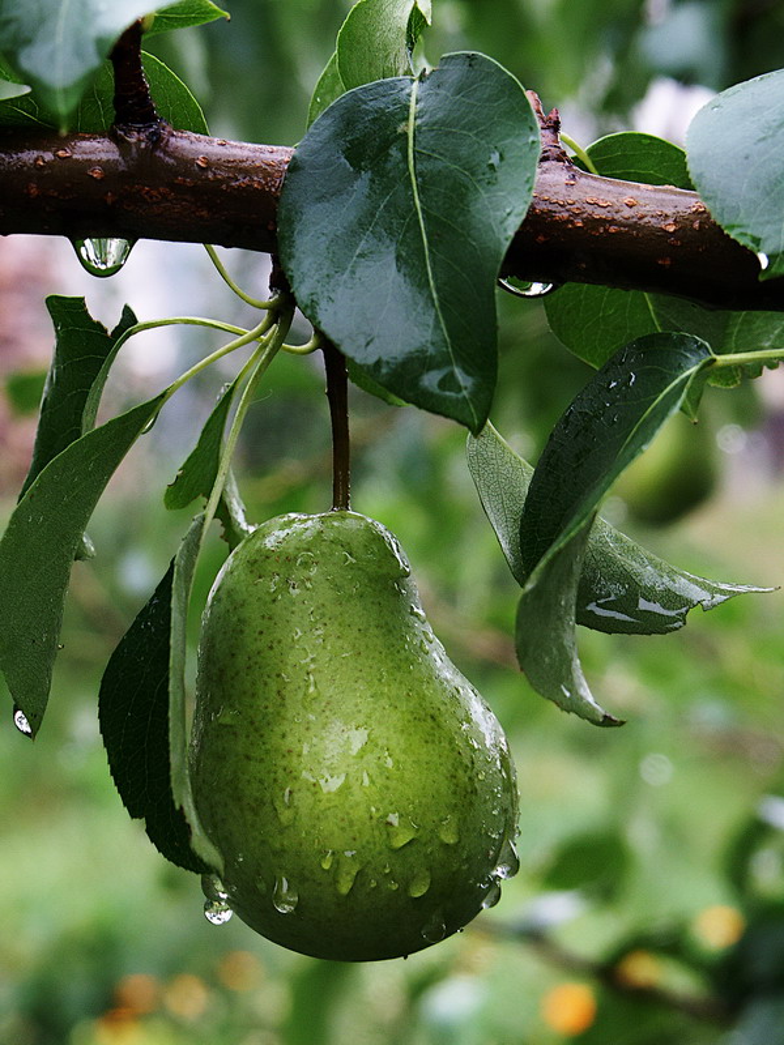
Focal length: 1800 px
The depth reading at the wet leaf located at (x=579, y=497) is 314 mm.
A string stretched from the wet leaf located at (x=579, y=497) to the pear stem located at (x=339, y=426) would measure 66 mm.
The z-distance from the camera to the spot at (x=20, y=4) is 286 mm.
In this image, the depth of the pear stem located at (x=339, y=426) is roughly 362 mm.
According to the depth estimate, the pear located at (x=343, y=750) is 335 mm from the camera.
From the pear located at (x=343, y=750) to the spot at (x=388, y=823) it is 16 mm.
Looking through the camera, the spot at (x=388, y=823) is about 330 mm away.
